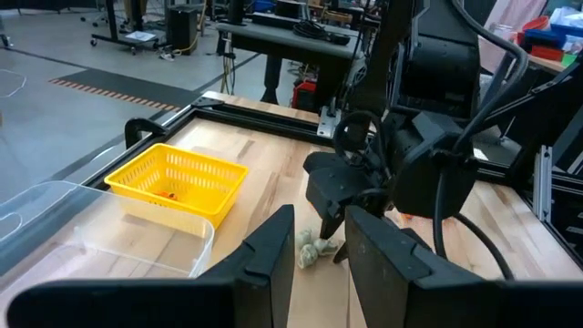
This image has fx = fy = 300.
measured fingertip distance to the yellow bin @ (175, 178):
40 cm
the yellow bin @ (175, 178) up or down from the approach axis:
down
